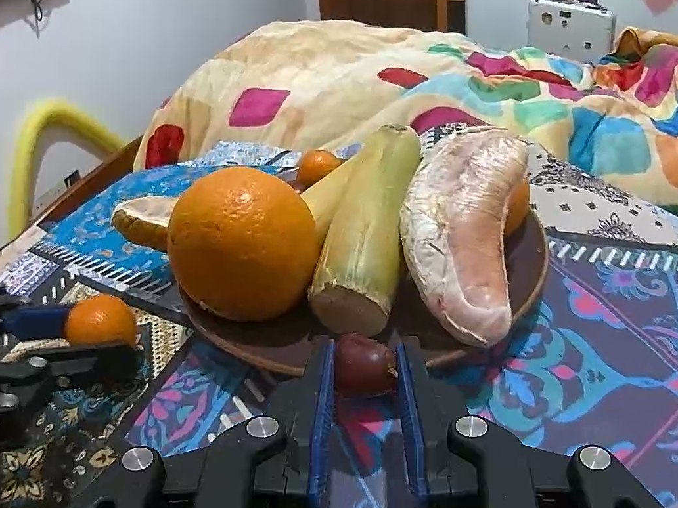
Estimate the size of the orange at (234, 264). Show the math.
Real size ≈ 6.0 cm
Edges: (217, 314), (266, 173)
Size in pixels = sqrt((266 - 217)^2 + (314 - 173)^2) = 149 px
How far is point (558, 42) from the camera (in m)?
1.319
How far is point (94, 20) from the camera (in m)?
1.011
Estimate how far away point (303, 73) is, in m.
0.629
